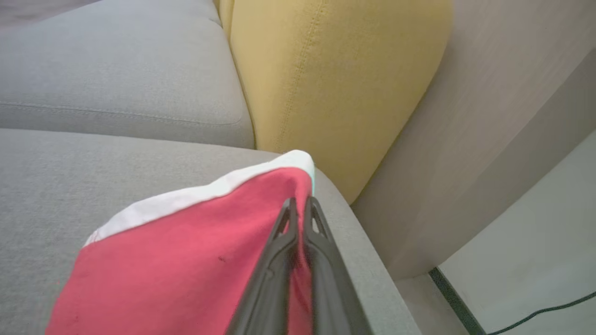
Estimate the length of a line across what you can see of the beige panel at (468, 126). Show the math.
Real size ~ 32.4 cm
Edge pixels: (420, 103), (552, 167)
Size in the image = sqrt((552 - 420)**2 + (167 - 103)**2) = 147 px
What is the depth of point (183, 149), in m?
0.314
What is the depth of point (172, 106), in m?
0.438
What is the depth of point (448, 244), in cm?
63.5
